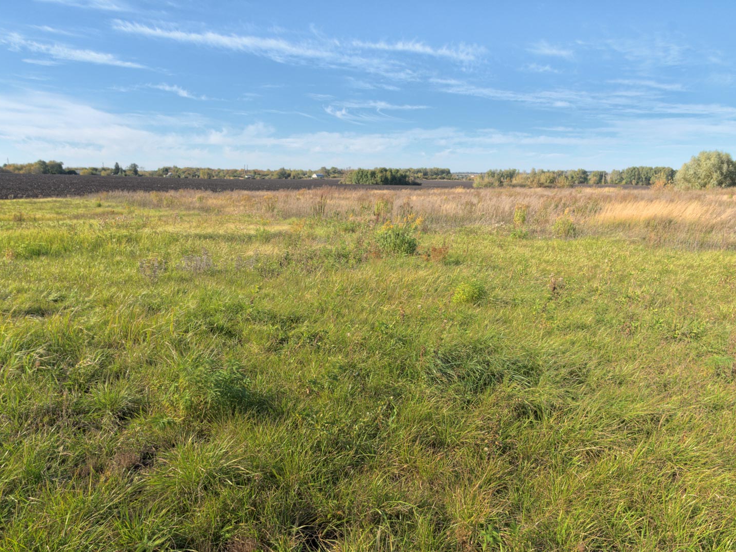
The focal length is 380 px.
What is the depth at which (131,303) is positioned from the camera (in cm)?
435

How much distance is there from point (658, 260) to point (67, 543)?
33.2 feet

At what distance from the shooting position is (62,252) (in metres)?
7.29

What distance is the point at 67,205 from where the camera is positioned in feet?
69.0

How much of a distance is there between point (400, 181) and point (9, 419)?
77.1 m

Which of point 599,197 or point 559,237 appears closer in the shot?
point 559,237

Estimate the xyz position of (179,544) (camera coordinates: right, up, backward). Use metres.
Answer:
(-0.91, -1.30, -1.83)

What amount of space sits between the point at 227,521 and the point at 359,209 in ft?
49.6

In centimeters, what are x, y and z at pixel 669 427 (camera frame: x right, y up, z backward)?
(214, -107, -270)

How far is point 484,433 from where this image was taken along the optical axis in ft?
8.47

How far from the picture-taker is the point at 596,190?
27.7 metres

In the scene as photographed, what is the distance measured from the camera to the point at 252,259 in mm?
6929

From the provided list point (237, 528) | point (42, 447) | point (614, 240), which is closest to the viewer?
point (237, 528)

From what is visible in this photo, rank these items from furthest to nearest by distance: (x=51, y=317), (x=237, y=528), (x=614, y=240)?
(x=614, y=240) > (x=51, y=317) > (x=237, y=528)

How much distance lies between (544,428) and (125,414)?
299 cm

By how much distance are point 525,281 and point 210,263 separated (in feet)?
17.6

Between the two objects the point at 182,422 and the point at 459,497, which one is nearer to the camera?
the point at 459,497

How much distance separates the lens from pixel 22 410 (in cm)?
254

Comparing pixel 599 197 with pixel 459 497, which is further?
pixel 599 197

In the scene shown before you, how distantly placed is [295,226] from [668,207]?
1325 centimetres

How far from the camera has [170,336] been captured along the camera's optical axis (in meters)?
3.61

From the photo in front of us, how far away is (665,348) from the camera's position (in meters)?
3.89

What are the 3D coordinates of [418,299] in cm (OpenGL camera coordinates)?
(69, -32, -520)
